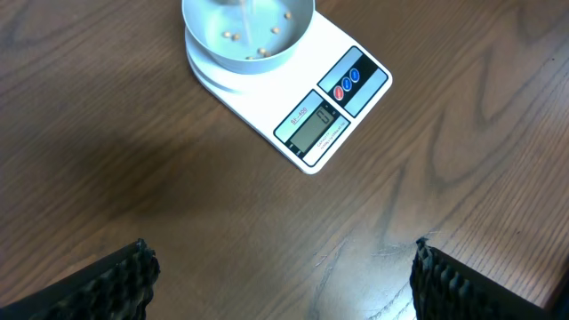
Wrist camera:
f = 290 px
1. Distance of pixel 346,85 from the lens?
0.319 meters
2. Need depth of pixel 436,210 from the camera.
0.311 meters
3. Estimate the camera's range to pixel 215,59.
0.269 meters
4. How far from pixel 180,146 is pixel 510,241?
0.371 meters
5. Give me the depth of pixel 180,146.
0.311 meters
